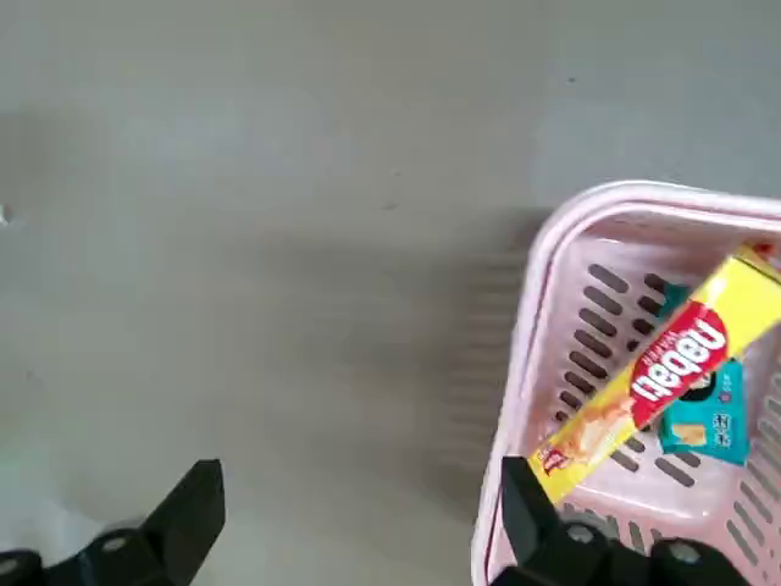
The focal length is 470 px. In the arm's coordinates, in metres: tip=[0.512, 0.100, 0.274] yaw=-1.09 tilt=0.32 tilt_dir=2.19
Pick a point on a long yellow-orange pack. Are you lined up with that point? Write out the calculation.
Long yellow-orange pack: pixel (736, 305)
Where the gripper would land: (481, 310)
Error right in the image ≈ 0.146 m
Error up in the image ≈ 0.035 m
Image right, in the arm's axes = (cos(yaw), sin(yaw)) = (cos(-1.09), sin(-1.09)) = (0.462, -0.887)
Image up, in the arm's axes = (-sin(yaw), cos(yaw)) = (0.887, 0.462)
Move = error right × image right + error up × image up = 0.146 × (0.462, -0.887) + 0.035 × (0.887, 0.462) = (0.098, -0.113) m
Target = tip + move = (0.512, 0.100) + (0.098, -0.113) = (0.610, -0.013) m
Length of the move = √(0.098² + (-0.113)²) = 0.150 m
Lined up (within 0.02 m)? 0.150 ≥ 0.02, so no
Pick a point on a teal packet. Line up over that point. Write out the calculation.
Teal packet: pixel (703, 421)
Where the gripper would land: (481, 310)
Error right in the image ≈ 0.164 m
Error up in the image ≈ -0.065 m
Image right, in the arm's axes = (cos(yaw), sin(yaw)) = (cos(-1.09), sin(-1.09)) = (0.462, -0.887)
Image up, in the arm's axes = (-sin(yaw), cos(yaw)) = (0.887, 0.462)
Move = error right × image right + error up × image up = 0.164 × (0.462, -0.887) + (-0.065) × (0.887, 0.462) = (0.018, -0.175) m
Target = tip + move = (0.512, 0.100) + (0.018, -0.175) = (0.530, -0.075) m
Length of the move = √(0.018² + (-0.175)²) = 0.176 m
Lined up before the move (within 0.02 m)? 0.176 ≥ 0.02, so no
